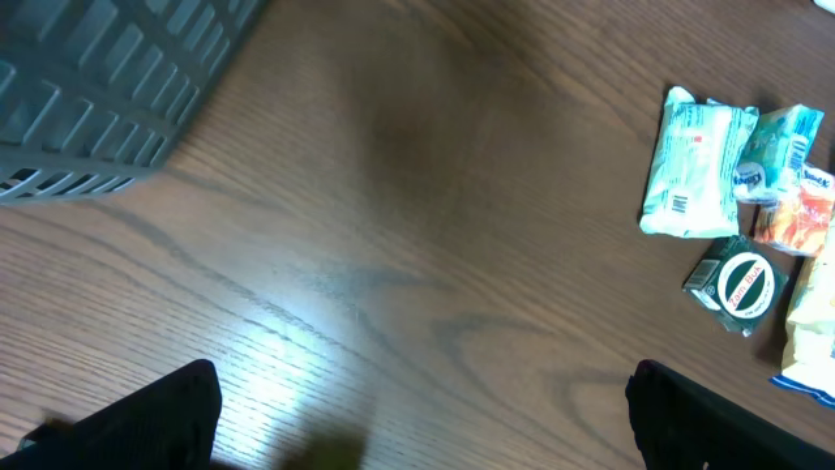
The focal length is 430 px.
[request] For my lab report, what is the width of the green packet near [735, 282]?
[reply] 6.9 cm
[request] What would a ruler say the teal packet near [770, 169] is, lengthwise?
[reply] 7.7 cm
